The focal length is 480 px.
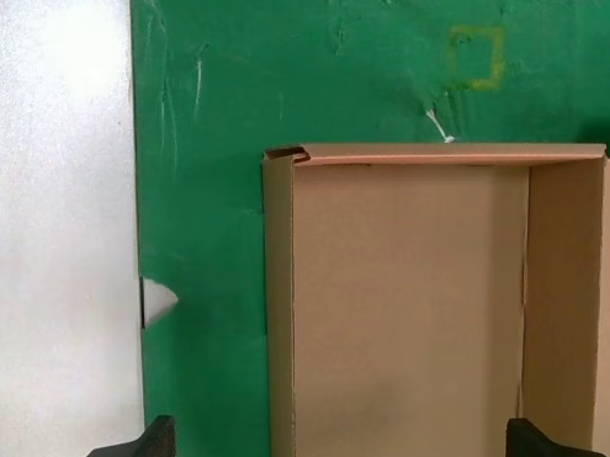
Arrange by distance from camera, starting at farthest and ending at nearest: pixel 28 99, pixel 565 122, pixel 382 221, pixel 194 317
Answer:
pixel 565 122, pixel 382 221, pixel 194 317, pixel 28 99

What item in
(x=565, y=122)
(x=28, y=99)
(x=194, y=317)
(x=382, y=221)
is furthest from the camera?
(x=565, y=122)

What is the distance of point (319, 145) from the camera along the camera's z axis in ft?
0.702

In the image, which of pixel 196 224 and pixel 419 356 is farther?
pixel 419 356

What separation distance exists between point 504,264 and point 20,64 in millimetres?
288

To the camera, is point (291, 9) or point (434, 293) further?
point (434, 293)

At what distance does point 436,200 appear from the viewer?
28.7 cm

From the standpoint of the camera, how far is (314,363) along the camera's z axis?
0.885 ft

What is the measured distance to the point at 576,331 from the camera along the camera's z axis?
28.7 centimetres

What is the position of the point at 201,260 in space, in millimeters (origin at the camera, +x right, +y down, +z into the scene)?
(-52, 16, 245)

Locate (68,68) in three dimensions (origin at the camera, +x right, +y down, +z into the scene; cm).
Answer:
(-10.8, -7.3, 21.8)

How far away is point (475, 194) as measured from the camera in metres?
0.295

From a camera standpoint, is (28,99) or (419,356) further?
(419,356)

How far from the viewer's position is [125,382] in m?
0.239

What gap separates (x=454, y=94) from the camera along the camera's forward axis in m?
0.283

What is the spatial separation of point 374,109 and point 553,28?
0.451 feet

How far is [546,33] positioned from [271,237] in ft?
0.716

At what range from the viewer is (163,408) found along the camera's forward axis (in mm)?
246

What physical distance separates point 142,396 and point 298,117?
6.46 inches

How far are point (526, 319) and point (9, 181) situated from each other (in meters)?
0.310

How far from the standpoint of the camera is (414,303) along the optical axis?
11.35 inches

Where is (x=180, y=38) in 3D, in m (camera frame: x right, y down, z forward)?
(-0.060, -0.091, 0.232)
